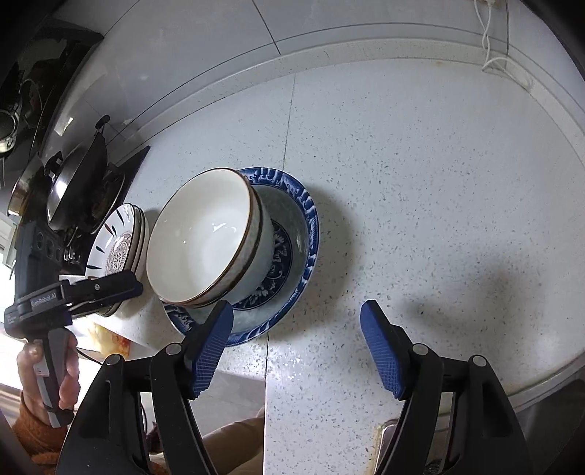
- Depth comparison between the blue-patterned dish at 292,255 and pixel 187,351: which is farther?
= blue-patterned dish at 292,255
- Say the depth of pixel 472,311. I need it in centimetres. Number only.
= 12.7
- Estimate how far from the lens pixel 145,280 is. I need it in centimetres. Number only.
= 27.0
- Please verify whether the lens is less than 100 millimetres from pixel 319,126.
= No.
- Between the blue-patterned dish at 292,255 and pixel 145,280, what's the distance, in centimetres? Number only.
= 23.0
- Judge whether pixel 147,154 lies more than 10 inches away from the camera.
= Yes.
